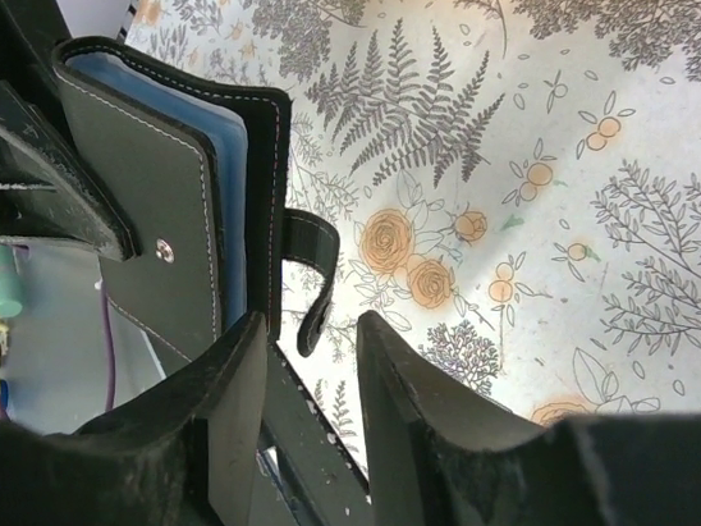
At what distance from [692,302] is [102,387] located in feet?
1.76

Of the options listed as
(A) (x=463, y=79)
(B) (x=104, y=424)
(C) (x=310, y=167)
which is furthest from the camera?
(C) (x=310, y=167)

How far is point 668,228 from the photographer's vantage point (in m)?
0.24

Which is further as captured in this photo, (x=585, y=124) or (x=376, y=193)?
(x=376, y=193)

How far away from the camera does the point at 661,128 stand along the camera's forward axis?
0.24 m

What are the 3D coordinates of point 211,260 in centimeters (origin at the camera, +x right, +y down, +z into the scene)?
(-4.0, -0.1, 15.8)

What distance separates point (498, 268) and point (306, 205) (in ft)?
0.50

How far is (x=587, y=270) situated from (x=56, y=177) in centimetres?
22.5

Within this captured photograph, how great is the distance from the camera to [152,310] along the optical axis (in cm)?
20.0

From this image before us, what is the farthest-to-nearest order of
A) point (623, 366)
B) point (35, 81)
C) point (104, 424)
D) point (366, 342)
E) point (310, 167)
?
point (310, 167) > point (623, 366) > point (35, 81) > point (366, 342) > point (104, 424)

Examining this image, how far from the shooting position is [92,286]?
61.1cm

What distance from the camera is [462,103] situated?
31.2 cm

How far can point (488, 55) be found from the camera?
30.4 cm

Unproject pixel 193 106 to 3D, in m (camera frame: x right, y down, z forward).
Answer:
(-0.043, -0.043, 0.148)

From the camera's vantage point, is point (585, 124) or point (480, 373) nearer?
point (585, 124)

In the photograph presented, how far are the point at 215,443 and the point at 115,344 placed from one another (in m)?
0.54

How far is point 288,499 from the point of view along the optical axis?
37.3 centimetres

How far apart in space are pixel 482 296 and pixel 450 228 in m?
0.04

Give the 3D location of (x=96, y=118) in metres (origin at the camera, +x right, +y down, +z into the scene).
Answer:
(-0.075, -0.042, 0.157)

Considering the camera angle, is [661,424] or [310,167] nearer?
[661,424]

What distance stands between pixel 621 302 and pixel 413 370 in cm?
18.5

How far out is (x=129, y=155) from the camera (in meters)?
0.16

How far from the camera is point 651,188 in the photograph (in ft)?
0.81
